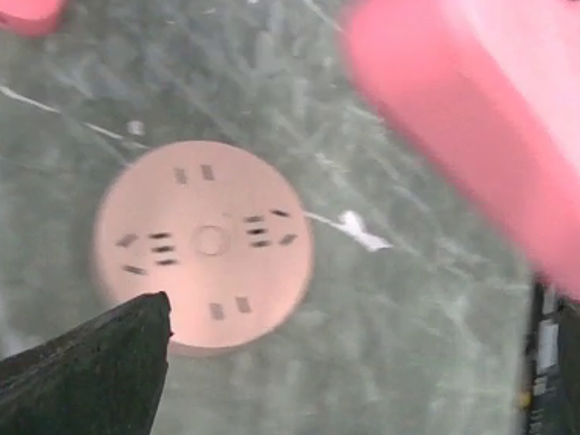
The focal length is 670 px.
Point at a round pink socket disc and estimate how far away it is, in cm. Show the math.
Location: (200, 229)
Opposite edges: (119, 175), (288, 313)
Span in the image = sqrt((288 - 119)^2 + (313 - 175)^2) = 218 px
Physical span: about 10.0 cm
Distance from the camera = focal length * physical span / span in the image = 670 * 10.0 / 218 = 30.7 cm
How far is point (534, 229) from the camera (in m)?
0.179
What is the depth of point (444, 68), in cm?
13.1
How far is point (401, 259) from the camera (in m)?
0.393
